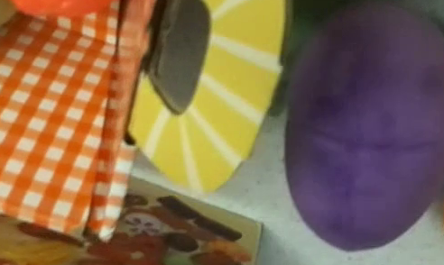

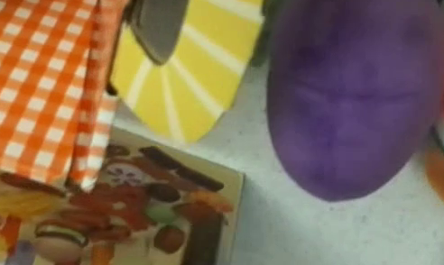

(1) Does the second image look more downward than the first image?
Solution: yes
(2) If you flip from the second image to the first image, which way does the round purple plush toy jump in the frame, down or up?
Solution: down
